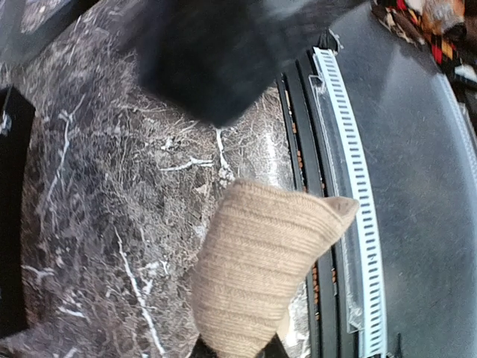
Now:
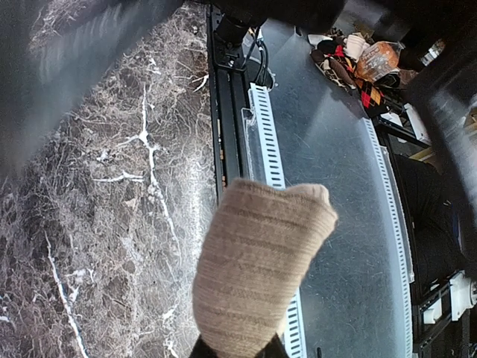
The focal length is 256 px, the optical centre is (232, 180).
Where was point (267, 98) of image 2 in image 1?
[334, 62]
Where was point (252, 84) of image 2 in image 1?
[316, 49]
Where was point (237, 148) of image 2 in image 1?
[310, 119]
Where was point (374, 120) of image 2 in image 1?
[449, 76]
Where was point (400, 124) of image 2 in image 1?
[475, 80]
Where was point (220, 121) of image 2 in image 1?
[289, 93]
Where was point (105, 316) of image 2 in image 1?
[180, 307]
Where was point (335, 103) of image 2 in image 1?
[406, 60]
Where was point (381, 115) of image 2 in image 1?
[456, 71]
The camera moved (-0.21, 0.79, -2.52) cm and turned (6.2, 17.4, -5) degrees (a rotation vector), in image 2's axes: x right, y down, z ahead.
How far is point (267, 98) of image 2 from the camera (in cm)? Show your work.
In image 1: (334, 62)
Lens distortion: too large to triangulate
Depth by eye ≈ 50.0 cm
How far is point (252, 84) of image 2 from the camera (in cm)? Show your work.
In image 1: (316, 49)
Lens distortion: too large to triangulate
Depth by eye ≈ 49.7 cm
